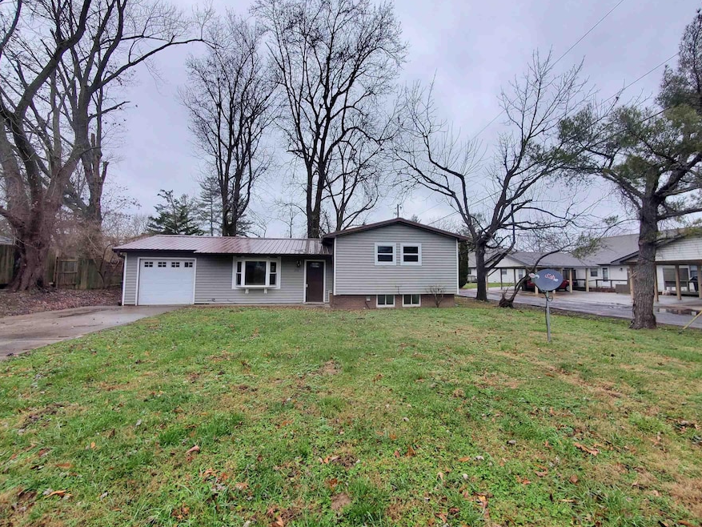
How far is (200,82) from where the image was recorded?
22.3 meters

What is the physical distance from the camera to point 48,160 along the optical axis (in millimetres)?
13075

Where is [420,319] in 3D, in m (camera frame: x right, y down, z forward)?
(2.27, 1.76, 10.56)

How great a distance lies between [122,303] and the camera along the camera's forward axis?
14.4 meters

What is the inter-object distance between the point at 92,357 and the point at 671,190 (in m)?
14.4

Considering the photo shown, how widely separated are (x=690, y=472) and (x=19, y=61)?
20175 millimetres

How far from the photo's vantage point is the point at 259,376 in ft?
15.7

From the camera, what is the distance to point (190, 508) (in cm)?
224

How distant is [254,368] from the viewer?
202 inches

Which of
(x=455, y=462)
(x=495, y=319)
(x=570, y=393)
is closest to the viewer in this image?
(x=455, y=462)

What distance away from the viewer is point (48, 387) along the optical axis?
167 inches

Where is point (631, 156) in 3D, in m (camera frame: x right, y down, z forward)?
(7.74, -2.97, 8.62)

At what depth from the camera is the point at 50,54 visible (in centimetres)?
1279

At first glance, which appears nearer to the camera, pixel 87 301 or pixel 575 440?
pixel 575 440

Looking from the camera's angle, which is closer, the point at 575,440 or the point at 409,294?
the point at 575,440

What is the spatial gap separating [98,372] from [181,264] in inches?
435

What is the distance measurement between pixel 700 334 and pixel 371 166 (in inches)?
741

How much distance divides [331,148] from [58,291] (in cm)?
1676

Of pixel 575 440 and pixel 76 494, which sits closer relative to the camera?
pixel 76 494

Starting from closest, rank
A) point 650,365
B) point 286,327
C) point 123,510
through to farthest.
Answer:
point 123,510 → point 650,365 → point 286,327

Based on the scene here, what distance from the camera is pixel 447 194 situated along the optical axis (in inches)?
733

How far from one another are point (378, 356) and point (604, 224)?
419 inches

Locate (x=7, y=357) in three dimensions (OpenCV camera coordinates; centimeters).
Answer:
(-579, 156, 569)
